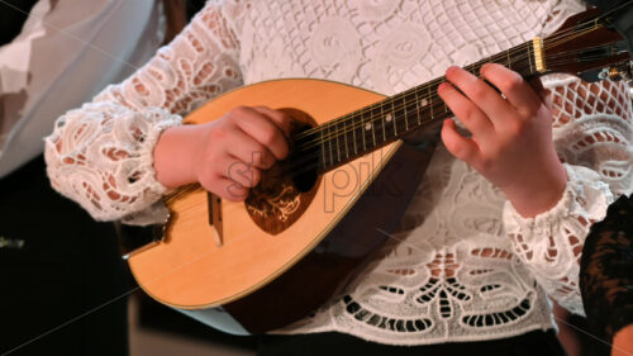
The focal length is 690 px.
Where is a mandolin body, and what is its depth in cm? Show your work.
Position in the image: (286, 231)
Opposite edges: (167, 304), (431, 145)
Apparent span = √((431 − 167)² + (304 − 145)²) = 308 px
Physical span ≈ 30.1 cm
Distance = focal length × physical span / apparent span = 690 × 30.1 / 308 = 67.4 cm
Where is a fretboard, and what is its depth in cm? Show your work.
Position in the image: (396, 115)
Opposite edges: (303, 151), (533, 50)
Apparent span = √((533 − 303)² + (151 − 50)²) = 251 px
Physical span ≈ 22.3 cm
Distance = focal length × physical span / apparent span = 690 × 22.3 / 251 = 61.3 cm
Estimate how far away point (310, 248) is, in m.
0.641
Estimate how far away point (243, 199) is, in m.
0.692
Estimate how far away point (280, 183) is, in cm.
67.8
